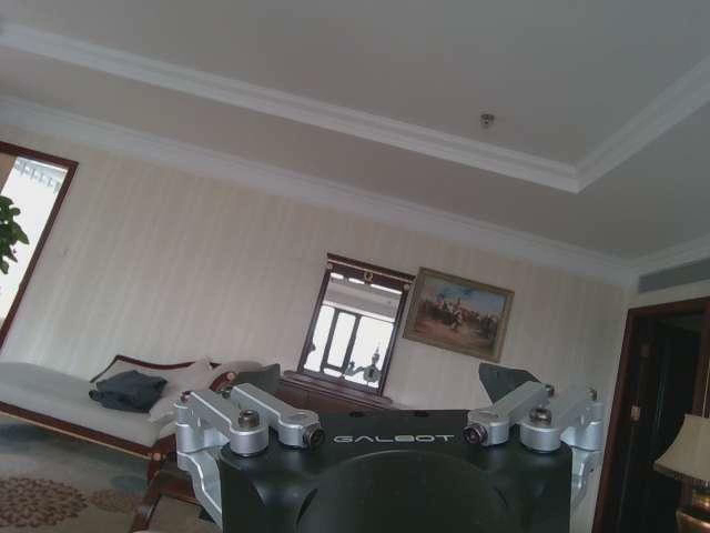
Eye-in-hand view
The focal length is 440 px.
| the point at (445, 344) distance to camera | 352.2cm |
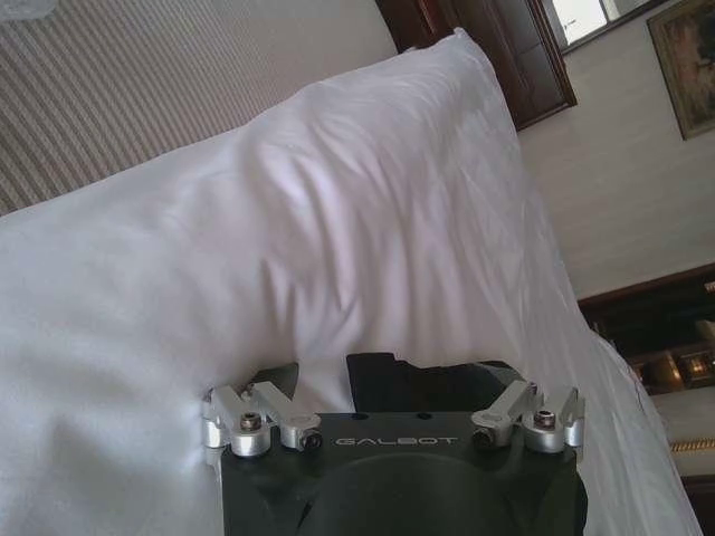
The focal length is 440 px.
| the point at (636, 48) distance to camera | 269.2cm |
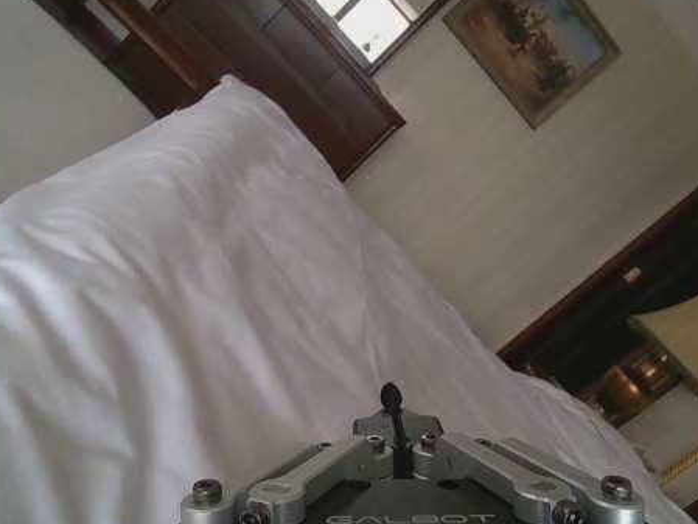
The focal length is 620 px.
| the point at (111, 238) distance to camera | 42.4cm |
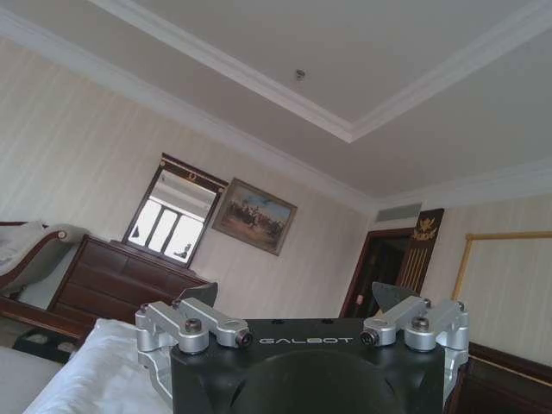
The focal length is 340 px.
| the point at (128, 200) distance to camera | 336.6cm |
